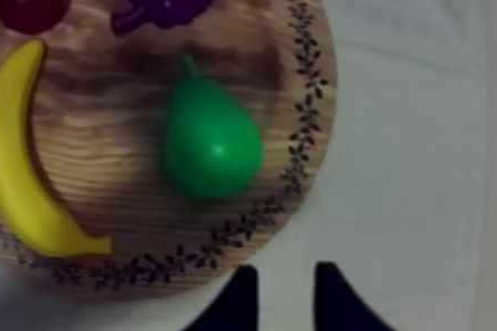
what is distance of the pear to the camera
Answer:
0.244 meters.
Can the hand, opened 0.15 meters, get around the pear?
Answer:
Yes.
